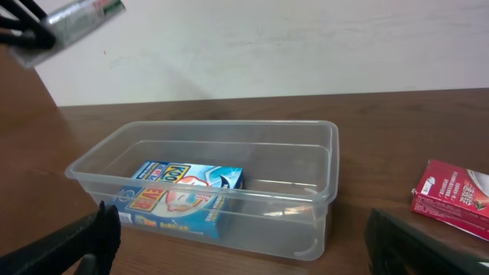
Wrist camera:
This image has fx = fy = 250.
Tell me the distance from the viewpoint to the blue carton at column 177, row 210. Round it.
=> Approximately 28 centimetres.
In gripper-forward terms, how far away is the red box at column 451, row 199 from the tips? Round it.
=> 13 centimetres along the approach axis.
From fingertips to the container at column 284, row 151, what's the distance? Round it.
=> Approximately 24 centimetres.
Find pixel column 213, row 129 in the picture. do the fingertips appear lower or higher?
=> The fingertips are lower in the picture.
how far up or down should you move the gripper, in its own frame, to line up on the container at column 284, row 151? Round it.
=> The TCP, moving up or down in the gripper's own frame to center on the container at column 284, row 151, needs to go 9 centimetres down.
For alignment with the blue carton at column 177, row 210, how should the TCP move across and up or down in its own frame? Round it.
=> Move the gripper 8 centimetres left and 12 centimetres down.
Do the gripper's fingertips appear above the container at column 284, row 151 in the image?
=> No.
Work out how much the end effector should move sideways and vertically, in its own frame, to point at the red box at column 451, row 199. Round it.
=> The in-plane displacement from the gripper axis to the red box at column 451, row 199 amounts to 21 centimetres right and 9 centimetres down.
